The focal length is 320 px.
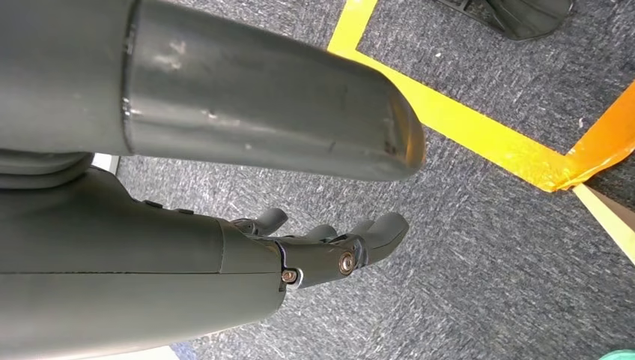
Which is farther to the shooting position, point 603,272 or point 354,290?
point 354,290

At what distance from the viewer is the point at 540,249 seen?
59.9cm

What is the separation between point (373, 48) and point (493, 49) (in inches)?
8.52

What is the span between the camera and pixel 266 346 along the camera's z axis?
989mm

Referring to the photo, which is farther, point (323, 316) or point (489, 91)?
point (323, 316)

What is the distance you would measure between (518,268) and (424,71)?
42.2 cm

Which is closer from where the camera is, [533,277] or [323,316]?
[533,277]

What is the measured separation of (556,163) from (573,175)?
0.031 meters

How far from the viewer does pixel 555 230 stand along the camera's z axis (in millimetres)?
581

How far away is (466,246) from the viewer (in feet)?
2.155

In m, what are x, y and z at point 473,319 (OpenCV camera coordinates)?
(0.335, 0.287, 0.683)

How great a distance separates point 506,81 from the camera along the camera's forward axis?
0.555 m

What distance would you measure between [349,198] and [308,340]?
444 mm

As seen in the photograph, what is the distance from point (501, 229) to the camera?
62.0cm

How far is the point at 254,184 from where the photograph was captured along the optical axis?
0.870m

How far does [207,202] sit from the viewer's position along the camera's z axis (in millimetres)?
971

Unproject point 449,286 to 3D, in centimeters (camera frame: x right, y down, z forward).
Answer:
(28.7, 22.1, 69.1)

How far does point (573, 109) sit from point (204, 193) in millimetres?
892

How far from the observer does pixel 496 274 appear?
64.3 centimetres

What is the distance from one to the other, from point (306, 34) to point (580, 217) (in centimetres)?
63.8

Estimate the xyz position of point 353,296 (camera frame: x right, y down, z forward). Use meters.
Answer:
(0.093, 0.280, 0.805)
